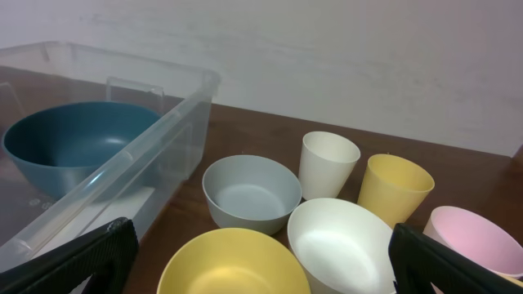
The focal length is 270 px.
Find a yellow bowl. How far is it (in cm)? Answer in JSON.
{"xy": [233, 261], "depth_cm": 26.2}
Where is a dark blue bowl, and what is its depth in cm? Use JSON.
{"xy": [60, 143], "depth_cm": 34.9}
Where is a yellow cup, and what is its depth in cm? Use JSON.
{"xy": [395, 189], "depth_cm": 29.2}
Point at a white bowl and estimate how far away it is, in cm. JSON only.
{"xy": [340, 235], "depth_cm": 31.9}
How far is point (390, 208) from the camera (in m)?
0.309
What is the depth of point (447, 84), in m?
0.546
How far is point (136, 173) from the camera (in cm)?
21.3
